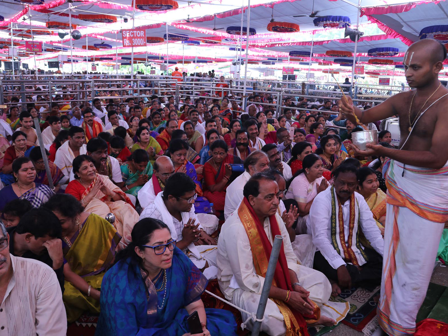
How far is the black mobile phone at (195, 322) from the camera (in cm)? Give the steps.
Edges: (194, 311), (201, 333)
True size parallel to the image plane ~ 11.2 cm
Size in the image = sqrt((201 - 194)**2 + (333 - 311)**2) = 23 px
Focal length ~ 370 px
Distance = focal length * true size / size in the image = 370 * 11.2 / 23 = 180.2 cm
